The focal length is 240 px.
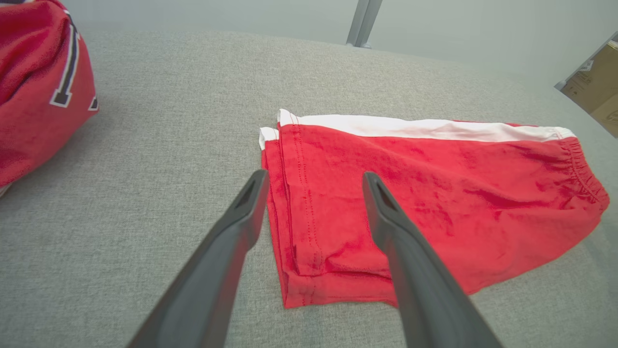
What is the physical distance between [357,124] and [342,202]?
88 mm

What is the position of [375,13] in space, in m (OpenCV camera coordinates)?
(0.174, -0.395, 0.594)

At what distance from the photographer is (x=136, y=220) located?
158 millimetres

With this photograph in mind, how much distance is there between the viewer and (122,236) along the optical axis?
15.1cm

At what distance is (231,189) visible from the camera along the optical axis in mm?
185

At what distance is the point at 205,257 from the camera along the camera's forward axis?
67 millimetres

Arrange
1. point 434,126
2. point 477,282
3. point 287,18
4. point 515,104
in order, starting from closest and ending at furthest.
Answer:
point 477,282 → point 434,126 → point 515,104 → point 287,18

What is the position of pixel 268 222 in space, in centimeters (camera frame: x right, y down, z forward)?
(-3.0, 4.1, 17.7)

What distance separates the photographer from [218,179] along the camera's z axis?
0.614 ft

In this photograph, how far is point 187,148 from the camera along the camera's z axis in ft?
0.646

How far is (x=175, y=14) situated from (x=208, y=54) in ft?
1.052

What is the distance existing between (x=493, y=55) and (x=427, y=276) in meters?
0.962

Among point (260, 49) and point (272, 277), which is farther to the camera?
point (260, 49)

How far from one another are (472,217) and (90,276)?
28.8cm

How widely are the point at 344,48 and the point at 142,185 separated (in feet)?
1.042

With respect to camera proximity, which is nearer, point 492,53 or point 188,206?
point 188,206

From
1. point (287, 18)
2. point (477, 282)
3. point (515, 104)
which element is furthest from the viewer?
point (287, 18)

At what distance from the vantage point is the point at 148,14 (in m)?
0.464

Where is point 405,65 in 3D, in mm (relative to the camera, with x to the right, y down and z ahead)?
(149, -155, 357)

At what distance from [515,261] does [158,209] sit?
287 mm

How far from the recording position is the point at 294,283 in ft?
0.494

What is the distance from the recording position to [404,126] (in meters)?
0.247

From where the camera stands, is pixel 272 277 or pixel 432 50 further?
pixel 432 50
